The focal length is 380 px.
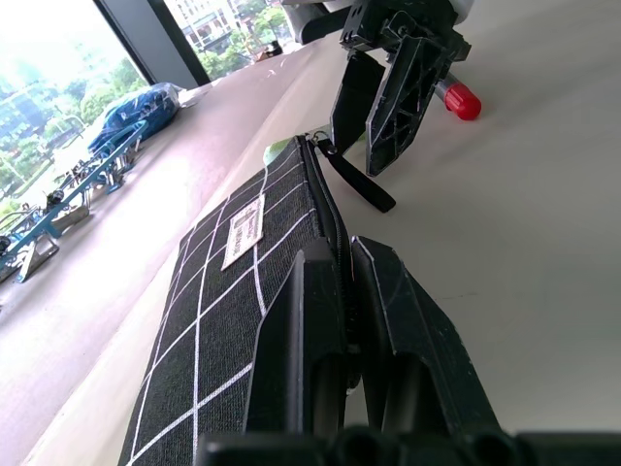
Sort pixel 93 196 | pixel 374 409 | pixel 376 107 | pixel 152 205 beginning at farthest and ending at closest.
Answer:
1. pixel 93 196
2. pixel 152 205
3. pixel 376 107
4. pixel 374 409

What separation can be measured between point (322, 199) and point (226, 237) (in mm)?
62

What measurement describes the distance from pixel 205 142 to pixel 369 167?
0.328 metres

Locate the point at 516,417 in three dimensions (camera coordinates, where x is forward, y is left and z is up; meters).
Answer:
(0.120, -0.065, -0.058)

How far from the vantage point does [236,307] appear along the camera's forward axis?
0.466ft

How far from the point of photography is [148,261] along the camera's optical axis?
0.313m

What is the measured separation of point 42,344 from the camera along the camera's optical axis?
0.291 metres

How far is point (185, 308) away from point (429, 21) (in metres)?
0.190

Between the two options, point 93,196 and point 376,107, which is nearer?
point 376,107

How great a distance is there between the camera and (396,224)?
0.690 ft

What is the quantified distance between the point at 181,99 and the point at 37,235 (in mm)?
399

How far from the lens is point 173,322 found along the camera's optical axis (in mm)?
176

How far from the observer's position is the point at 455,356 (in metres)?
0.062

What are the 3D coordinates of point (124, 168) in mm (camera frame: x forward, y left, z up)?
(537, 264, 94)

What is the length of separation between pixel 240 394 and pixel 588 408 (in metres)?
0.105

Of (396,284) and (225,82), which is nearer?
(396,284)

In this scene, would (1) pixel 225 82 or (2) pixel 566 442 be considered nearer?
(2) pixel 566 442

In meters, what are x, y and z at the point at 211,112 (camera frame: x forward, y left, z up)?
(0.599, 0.157, 0.193)

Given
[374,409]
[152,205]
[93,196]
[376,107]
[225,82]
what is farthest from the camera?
[225,82]

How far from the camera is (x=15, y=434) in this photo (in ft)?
0.736

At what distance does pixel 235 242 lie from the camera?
0.181 meters

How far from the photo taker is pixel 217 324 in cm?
14.2

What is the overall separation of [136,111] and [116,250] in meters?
0.352
